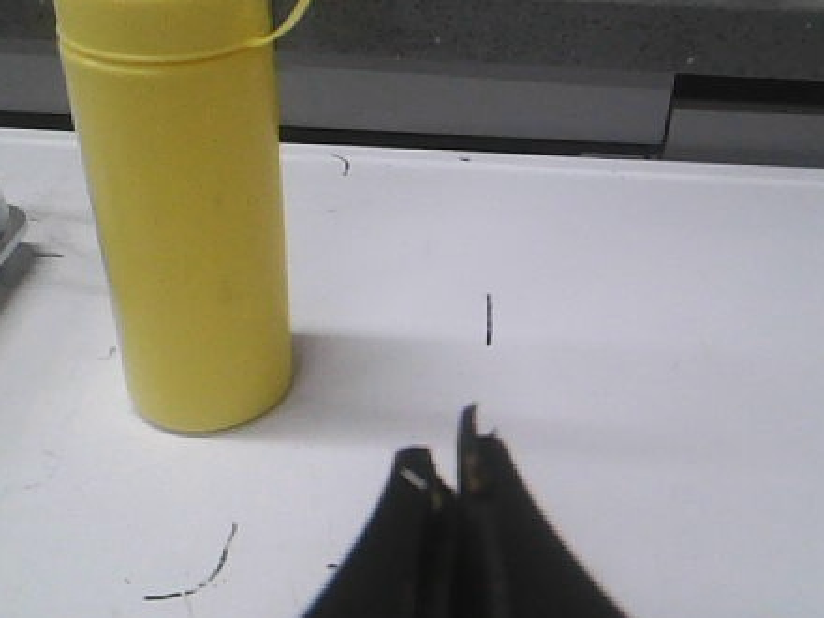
After going 10 centimeters forward, am I still short of the bottle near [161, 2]? True or false?
=> true
What is the two-direction offset between the gripper axis and the bottle? Reply in plain English.
=> Roughly 7.9 centimeters to the left and 4.9 centimeters up.
